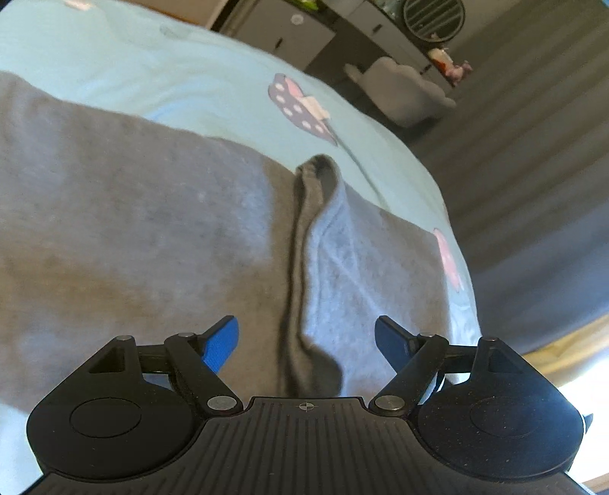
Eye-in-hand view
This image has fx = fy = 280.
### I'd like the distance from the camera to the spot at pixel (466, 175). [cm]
Approximately 123.9 cm

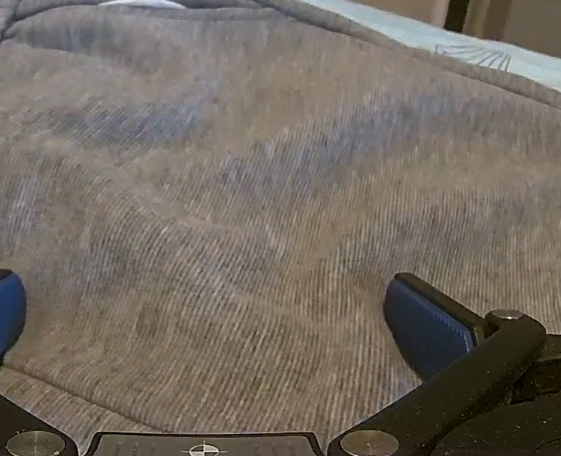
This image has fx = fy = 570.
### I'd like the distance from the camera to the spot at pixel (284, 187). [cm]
Approximately 17.1 cm

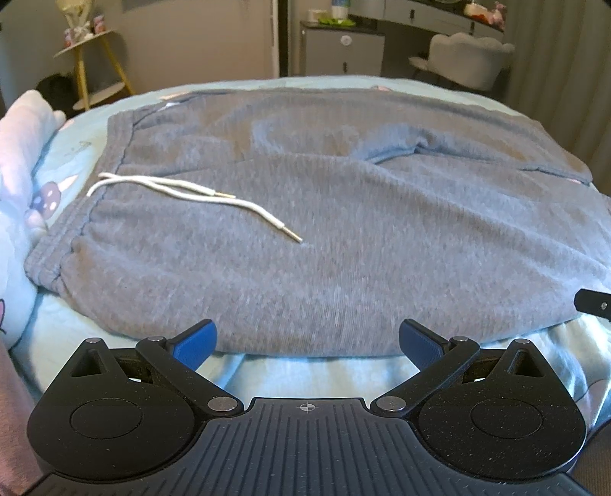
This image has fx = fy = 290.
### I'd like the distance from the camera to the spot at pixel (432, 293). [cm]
Approximately 21.6 cm

